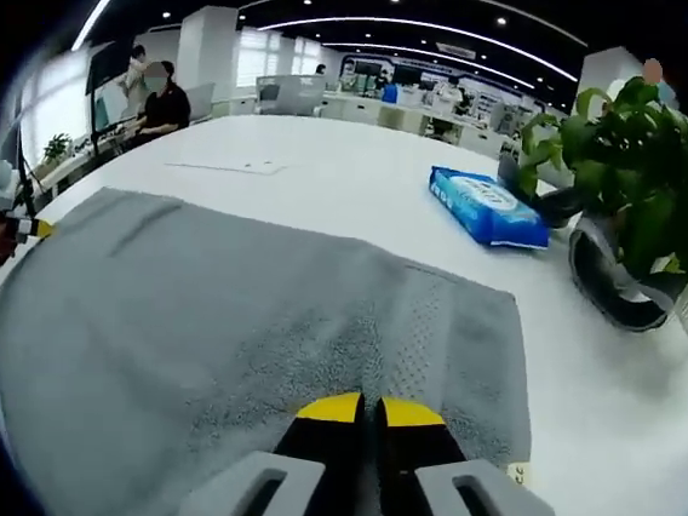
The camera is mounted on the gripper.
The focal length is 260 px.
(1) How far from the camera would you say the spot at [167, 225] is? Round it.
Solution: approx. 8 in
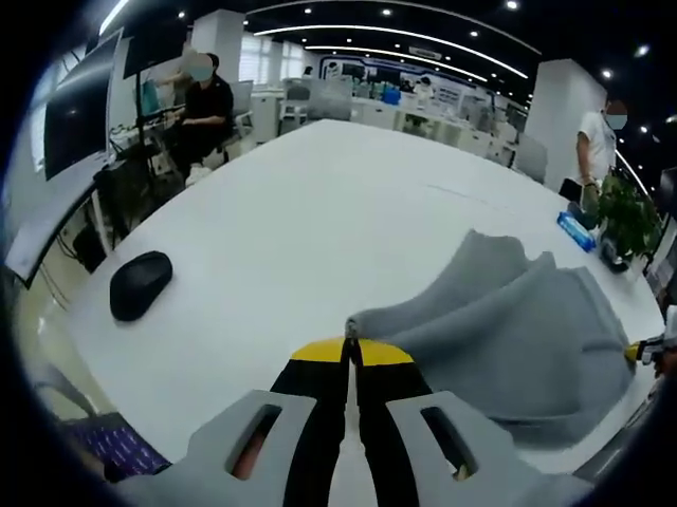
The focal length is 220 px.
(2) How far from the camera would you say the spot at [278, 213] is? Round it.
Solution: approx. 12 in
